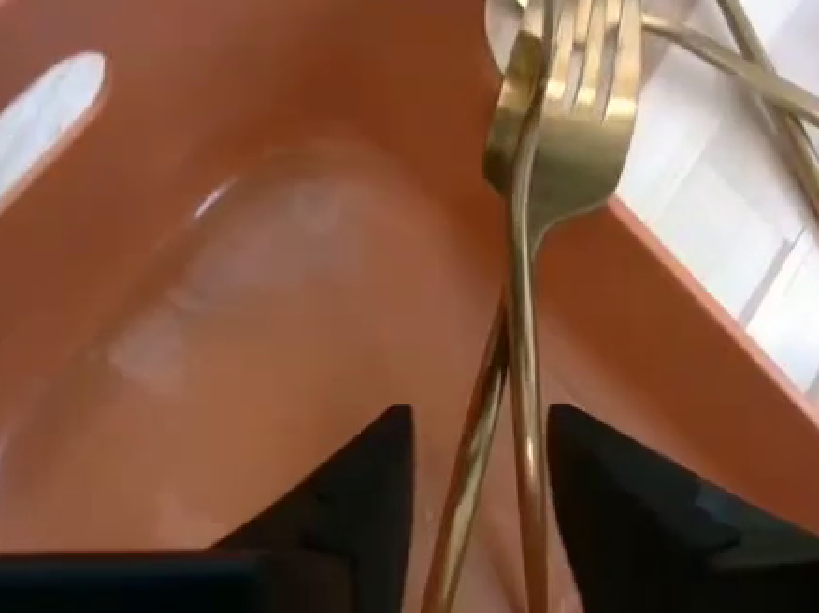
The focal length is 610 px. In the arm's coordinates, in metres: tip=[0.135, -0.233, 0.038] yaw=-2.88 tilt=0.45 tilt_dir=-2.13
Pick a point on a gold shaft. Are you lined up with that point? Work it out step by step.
Gold shaft: at (814, 180)
Going straight down, the gripper lands at: (407, 395)
Gap right in the image ≈ 0.134 m
Gap up in the image ≈ 0.061 m
Image right, in the arm's axes = (cos(yaw), sin(yaw)) = (cos(-2.88), sin(-2.88)) = (-0.966, -0.259)
Image up, in the arm's axes = (-sin(yaw), cos(yaw)) = (0.259, -0.966)
Move = gap right · image right + gap up · image up = 0.134 · (-0.966, -0.259) + 0.061 · (0.259, -0.966) = (-0.114, -0.094) m
Goal = tip + move = (0.135, -0.233) + (-0.114, -0.094) = (0.021, -0.327) m
Length of the move = √((-0.114)² + (-0.094)²) = 0.148 m
Lined up (within 0.02 m)? 0.148 ≥ 0.02, so no
